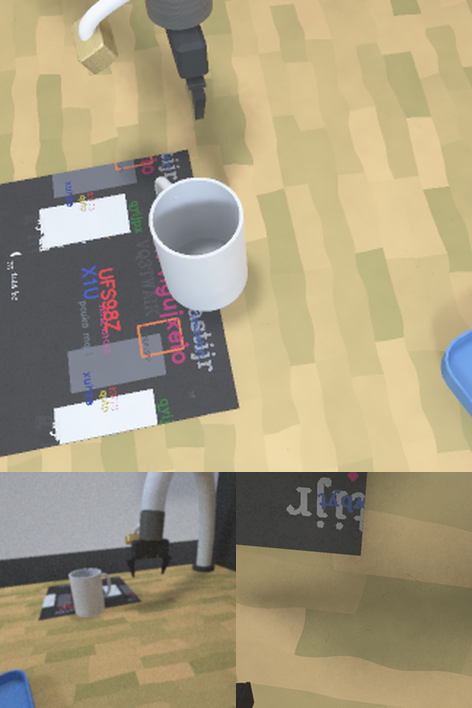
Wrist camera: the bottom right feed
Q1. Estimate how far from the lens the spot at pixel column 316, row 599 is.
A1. 18.6 centimetres

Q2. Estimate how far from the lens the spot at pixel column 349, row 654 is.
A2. 20.0 centimetres

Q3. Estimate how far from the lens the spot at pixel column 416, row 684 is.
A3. 20.6 centimetres

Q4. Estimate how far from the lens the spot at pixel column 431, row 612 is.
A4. 18.4 centimetres

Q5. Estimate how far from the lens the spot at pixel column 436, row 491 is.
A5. 15.7 centimetres

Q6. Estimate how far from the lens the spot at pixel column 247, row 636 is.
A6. 20.0 centimetres

